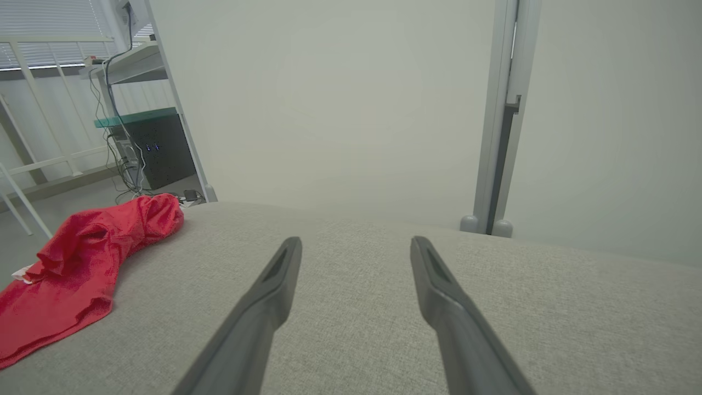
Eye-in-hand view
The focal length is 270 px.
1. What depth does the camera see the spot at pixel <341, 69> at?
25.0 inches
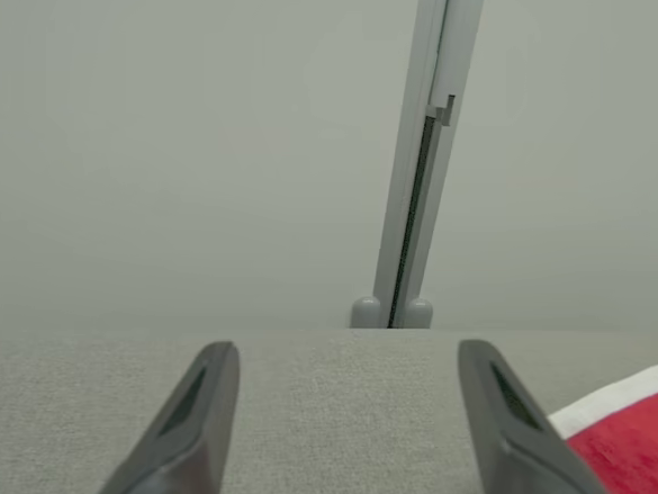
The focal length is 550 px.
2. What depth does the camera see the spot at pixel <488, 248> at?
29.1 inches
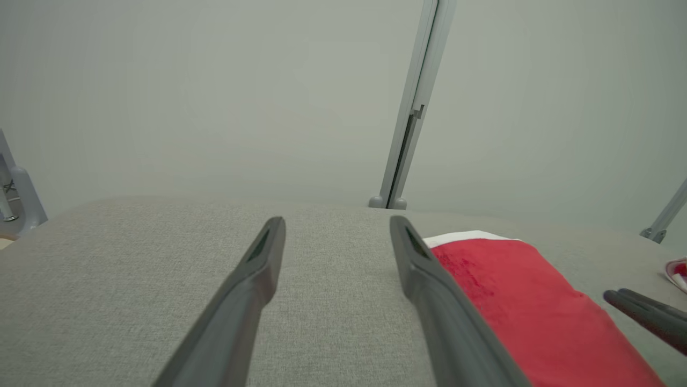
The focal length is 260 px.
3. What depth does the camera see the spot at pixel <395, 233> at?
3.8 inches
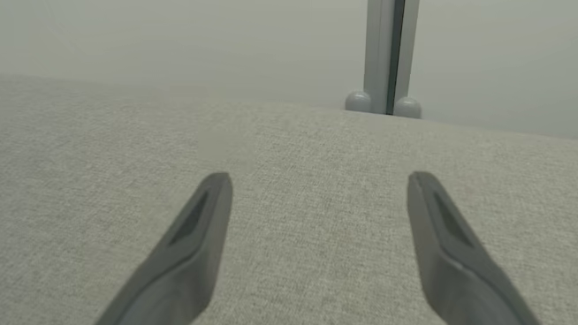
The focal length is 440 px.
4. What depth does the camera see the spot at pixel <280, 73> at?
26.7 inches
